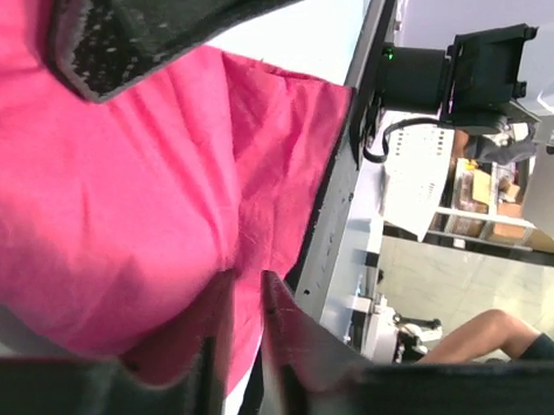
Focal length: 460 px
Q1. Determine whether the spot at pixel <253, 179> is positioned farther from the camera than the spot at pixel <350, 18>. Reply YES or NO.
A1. NO

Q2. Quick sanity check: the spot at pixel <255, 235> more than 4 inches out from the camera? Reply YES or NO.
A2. YES

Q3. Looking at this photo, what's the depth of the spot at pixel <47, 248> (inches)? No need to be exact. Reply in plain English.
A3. The distance between the camera and the spot at pixel <47, 248> comes out to 3 inches.

